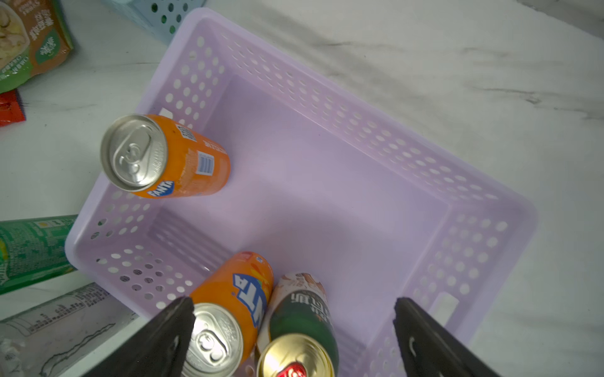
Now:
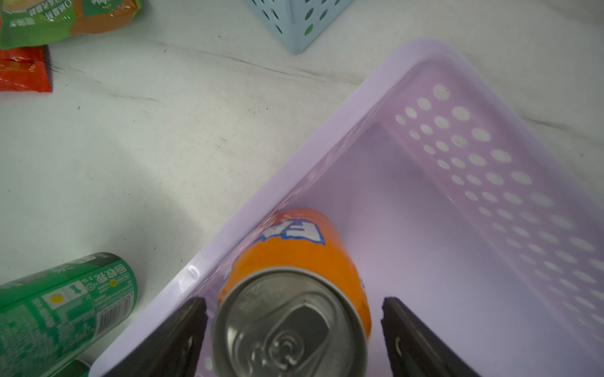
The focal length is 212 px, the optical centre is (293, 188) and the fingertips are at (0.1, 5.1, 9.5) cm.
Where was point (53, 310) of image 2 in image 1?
[41, 228]
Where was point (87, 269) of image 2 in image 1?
[63, 216]
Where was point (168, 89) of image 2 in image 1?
[101, 95]
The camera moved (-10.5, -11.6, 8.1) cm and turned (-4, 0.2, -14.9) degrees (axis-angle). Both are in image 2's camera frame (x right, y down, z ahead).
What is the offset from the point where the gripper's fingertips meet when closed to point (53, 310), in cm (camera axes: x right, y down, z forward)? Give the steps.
Match in image 1: (41, 228)
Lens distortion: small
Corrected for the turn = (41, 228) rotated by (4, -0.2, 14.9) degrees = (39, 147)
Shift in y = 147 − 310 = -163 px
Pixels from centre = 147 − 188 = -41 px
Depth = (focal length × move down − pixels from centre × move ahead) / shift = (212 × (-11.6) − (-41) × 8.1) / (-163) = (-2459.2 − (-332.1)) / (-163) = -2127.1 / (-163) = 13.0 cm
Right of the camera ≈ -14.8 cm
Down from the camera ≈ 7.0 cm
Offset = (right, down, depth) − fingertips = (-14.8, 7.0, 13.0) − (0.1, 5.1, 9.5) = (-14.9, 1.9, 3.5) cm
Between the fingers? no
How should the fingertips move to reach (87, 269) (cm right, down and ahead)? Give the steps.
Match in image 1: (63, 216)
Lens distortion: small
Corrected for the turn = (63, 216) rotated by (4, -0.2, 14.9) degrees = (63, 141)
Shift in y = 141 − 269 = -128 px
Pixels from centre = 141 − 188 = -47 px
Depth = (focal length × move down − pixels from centre × move ahead) / shift = (212 × (-11.6) − (-47) × 8.1) / (-128) = (-2459.2 − (-380.7)) / (-128) = -2078.5 / (-128) = 16.2 cm
Right of the camera ≈ -15.8 cm
Down from the camera ≈ 5.8 cm
Offset = (right, down, depth) − fingertips = (-15.8, 5.8, 16.2) − (0.1, 5.1, 9.5) = (-15.9, 0.7, 6.7) cm
Between the fingers? no
